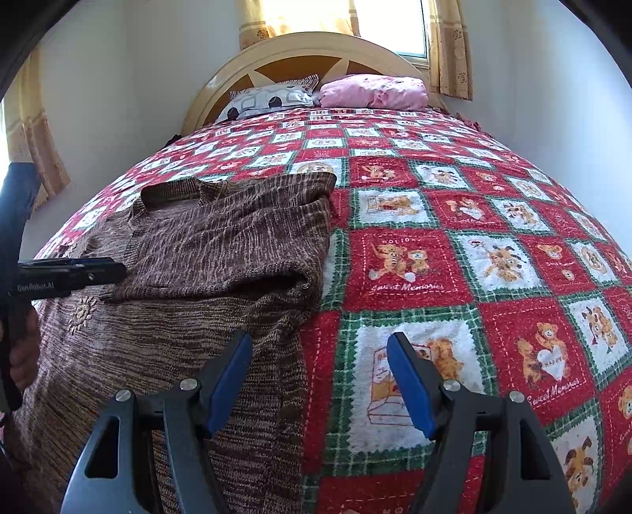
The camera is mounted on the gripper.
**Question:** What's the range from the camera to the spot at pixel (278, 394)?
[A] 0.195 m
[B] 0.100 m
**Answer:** [B]

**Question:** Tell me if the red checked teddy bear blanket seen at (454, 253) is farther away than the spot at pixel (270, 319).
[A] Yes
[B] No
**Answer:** [A]

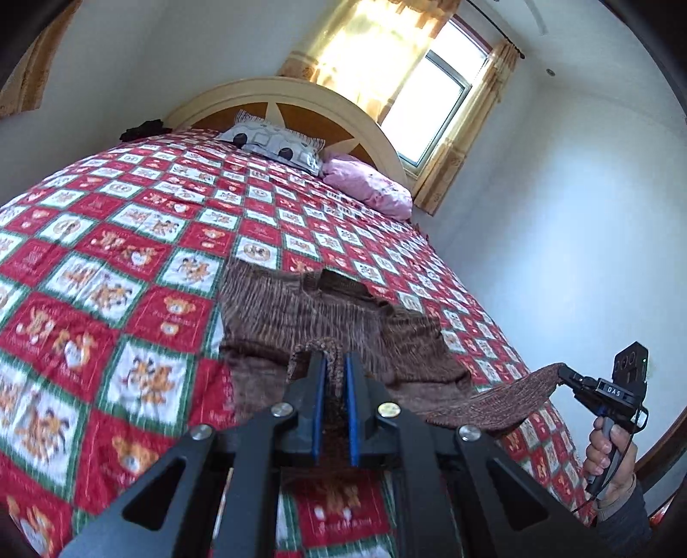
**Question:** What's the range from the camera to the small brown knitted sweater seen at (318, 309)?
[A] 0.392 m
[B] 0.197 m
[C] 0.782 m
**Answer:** [A]

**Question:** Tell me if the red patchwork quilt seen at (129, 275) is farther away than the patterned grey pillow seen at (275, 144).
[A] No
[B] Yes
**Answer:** [A]

